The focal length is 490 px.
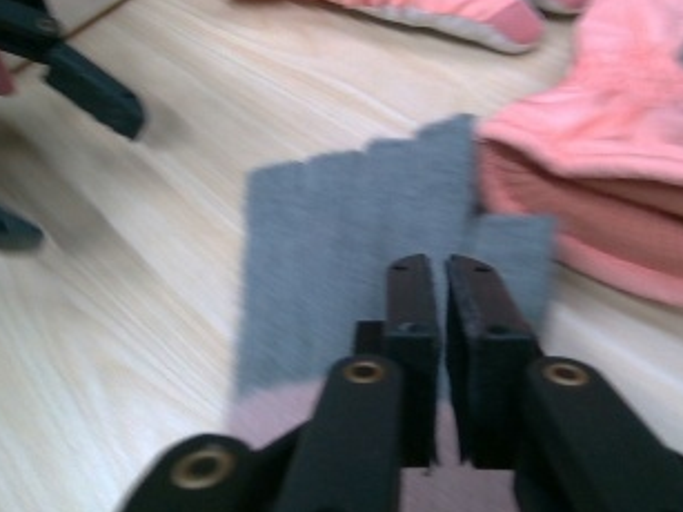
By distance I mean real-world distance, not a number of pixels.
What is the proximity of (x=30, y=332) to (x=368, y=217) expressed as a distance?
0.146 m

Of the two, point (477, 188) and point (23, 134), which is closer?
point (477, 188)

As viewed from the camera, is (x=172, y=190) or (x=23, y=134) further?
(x=23, y=134)

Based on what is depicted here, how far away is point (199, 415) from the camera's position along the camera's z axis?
0.171m

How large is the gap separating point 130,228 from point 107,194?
0.026m

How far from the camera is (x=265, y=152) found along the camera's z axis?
0.225 m

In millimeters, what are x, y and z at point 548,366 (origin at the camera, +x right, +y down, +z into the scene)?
(30, 16, 68)

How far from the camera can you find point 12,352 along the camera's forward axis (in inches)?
7.93

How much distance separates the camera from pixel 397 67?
234 millimetres

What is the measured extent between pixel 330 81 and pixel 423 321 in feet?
0.623

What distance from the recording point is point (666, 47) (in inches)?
6.13

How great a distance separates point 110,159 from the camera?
0.801ft

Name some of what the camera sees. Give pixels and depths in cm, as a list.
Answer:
- grey-palmed glove (639,214): 14.4 cm
- grey fabric (330,234): 16.5 cm

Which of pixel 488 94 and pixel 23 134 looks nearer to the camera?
pixel 488 94

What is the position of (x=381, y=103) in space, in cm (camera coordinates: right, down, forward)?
(1.9, -7.1, 22.5)

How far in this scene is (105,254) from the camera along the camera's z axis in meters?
0.215

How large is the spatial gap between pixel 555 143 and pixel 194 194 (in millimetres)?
152

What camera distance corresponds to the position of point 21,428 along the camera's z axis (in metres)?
0.184
